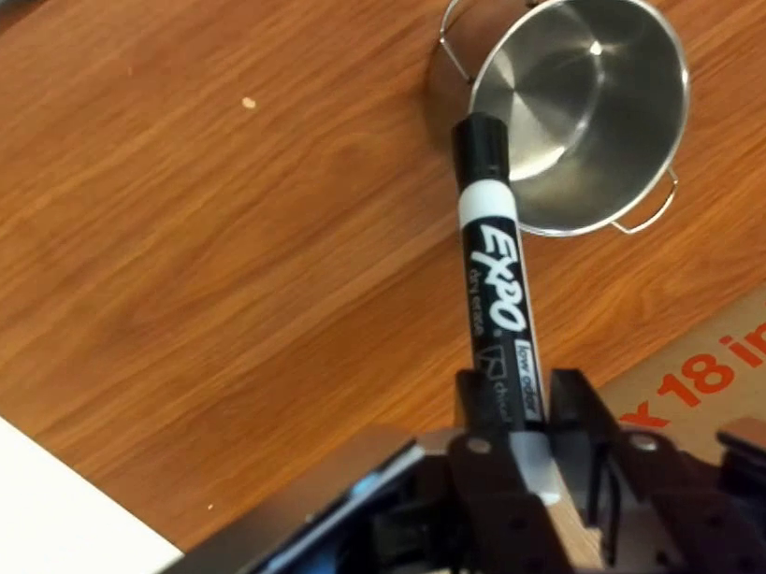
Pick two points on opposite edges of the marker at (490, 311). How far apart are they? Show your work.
Actual size ≈ 1.7 cm
Endpoints: (468, 315), (529, 306)
Size in the image = sqrt((529 - 468)^2 + (315 - 306)^2) = 62 px
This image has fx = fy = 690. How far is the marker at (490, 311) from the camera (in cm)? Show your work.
Depth = focal length * actual size / size in the image = 690 * 1.7 / 62 = 18.9 cm
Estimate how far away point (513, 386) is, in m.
0.17
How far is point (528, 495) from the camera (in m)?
0.10
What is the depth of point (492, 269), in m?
0.19
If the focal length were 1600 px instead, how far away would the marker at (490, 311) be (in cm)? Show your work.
Depth = focal length * actual size / size in the image = 1600 * 1.7 / 62 = 43.9 cm
